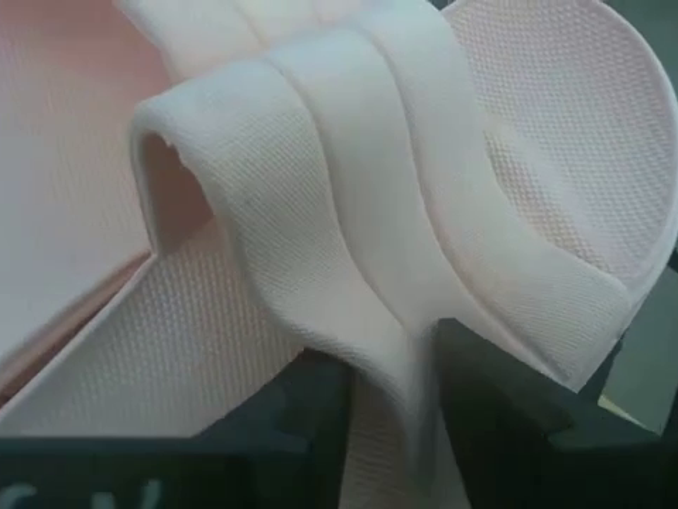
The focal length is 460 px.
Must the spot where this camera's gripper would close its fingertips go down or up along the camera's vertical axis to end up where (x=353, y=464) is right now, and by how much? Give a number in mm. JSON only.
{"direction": "down", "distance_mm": 26}

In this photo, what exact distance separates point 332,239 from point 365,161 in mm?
18

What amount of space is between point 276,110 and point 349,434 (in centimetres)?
6.6

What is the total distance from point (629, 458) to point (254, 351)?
3.08 inches

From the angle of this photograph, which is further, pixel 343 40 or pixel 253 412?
pixel 343 40

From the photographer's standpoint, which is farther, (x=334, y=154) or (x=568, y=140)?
(x=568, y=140)

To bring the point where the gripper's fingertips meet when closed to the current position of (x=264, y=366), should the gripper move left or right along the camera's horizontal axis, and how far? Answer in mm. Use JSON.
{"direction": "left", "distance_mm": 32}

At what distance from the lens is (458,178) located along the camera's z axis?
112 mm

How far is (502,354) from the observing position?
84mm

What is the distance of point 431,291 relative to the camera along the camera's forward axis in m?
0.105

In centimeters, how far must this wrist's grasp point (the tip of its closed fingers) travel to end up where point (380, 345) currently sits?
1.8

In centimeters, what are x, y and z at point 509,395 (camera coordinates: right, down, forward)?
(2.6, 2.1, 6.8)

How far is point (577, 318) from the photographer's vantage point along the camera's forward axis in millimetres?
107

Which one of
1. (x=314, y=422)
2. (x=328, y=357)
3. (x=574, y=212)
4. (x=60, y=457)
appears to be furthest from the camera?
(x=574, y=212)

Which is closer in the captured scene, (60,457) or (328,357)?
(60,457)

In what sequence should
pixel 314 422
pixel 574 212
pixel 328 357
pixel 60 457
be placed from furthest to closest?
pixel 574 212, pixel 328 357, pixel 314 422, pixel 60 457

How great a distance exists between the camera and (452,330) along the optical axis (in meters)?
0.097

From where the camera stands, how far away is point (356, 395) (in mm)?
94

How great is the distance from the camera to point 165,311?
104 millimetres

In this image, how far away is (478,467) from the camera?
0.259ft

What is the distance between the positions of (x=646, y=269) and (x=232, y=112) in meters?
0.107

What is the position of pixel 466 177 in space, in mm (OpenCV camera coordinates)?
(32, -19, 114)

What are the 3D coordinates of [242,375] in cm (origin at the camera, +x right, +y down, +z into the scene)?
(-2.2, 2.8, 10.5)

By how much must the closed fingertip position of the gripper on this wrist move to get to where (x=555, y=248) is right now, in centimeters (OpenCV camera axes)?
(4.1, -2.0, 0.6)

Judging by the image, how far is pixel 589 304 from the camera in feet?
0.357

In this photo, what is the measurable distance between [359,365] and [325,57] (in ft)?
0.214
